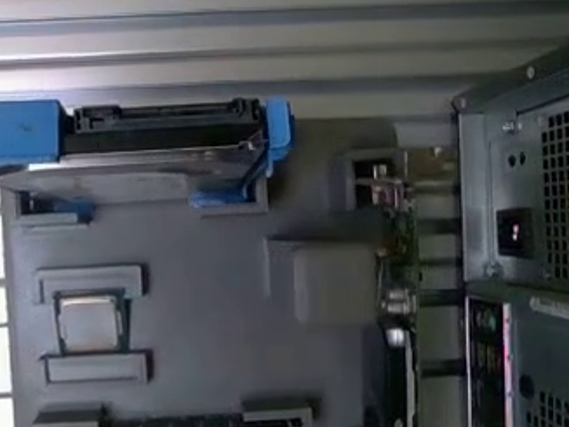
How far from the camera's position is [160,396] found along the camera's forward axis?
14.27 inches

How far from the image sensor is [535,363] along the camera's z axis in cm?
31.9

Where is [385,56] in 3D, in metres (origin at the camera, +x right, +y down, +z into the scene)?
(0.054, -0.086, 0.394)

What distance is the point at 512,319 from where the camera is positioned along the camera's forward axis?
13.31 inches

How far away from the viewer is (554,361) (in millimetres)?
304

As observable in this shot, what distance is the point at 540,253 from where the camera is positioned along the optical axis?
34.1cm

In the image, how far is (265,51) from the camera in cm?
38.4

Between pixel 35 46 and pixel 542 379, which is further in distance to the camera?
pixel 35 46

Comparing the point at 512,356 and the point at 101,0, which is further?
the point at 101,0

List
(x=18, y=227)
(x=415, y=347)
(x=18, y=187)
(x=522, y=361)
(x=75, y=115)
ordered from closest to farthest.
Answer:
(x=75, y=115)
(x=18, y=187)
(x=415, y=347)
(x=522, y=361)
(x=18, y=227)

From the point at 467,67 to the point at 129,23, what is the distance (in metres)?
0.188

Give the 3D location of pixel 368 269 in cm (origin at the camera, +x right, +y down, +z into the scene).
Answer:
(2.8, 1.9, 24.2)

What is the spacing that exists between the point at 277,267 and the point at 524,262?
0.121m

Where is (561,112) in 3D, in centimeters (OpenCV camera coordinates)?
(11.9, -4.4, 32.1)

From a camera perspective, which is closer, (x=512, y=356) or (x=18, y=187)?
(x=18, y=187)

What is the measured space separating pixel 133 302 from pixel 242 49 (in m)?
0.150

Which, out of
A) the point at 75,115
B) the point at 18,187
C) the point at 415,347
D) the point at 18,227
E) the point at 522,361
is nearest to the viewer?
the point at 75,115

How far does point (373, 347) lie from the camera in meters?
0.330

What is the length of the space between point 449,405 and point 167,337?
0.533ft

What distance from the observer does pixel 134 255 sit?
14.26 inches

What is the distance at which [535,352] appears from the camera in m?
0.318

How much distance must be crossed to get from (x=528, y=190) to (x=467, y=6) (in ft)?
0.382

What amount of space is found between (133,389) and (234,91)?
17.1cm
